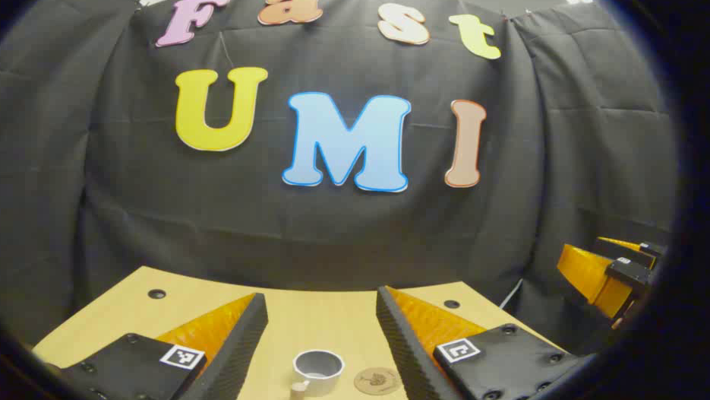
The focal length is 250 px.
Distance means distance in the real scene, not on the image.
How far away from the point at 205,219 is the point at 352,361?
670mm

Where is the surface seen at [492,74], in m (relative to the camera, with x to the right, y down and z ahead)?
(0.643, -0.592, 0.801)

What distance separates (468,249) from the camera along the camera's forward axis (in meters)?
0.876

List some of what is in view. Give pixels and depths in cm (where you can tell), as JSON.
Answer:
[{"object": "small tan cylinder", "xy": [299, 394]}, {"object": "round brown coaster", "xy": [377, 381]}, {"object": "wooden desktop", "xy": [317, 322], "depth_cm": 55.8}, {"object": "small grey cup", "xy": [318, 369]}]

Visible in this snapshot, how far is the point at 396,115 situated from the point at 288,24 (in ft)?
1.966

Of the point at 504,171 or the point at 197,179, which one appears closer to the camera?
the point at 197,179

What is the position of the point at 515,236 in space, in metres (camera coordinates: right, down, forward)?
(0.716, 0.198, 0.883)

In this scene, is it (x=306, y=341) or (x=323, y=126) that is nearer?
(x=306, y=341)

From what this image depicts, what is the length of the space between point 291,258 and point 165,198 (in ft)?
1.699

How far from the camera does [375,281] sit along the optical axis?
2.694 feet

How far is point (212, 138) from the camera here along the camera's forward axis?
0.683 m

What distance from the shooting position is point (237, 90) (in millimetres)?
679

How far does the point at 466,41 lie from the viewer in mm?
763

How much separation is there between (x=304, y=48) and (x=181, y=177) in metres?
0.699

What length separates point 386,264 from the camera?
2.692ft

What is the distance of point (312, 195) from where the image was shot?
754mm

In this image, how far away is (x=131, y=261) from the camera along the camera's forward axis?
25.06 inches
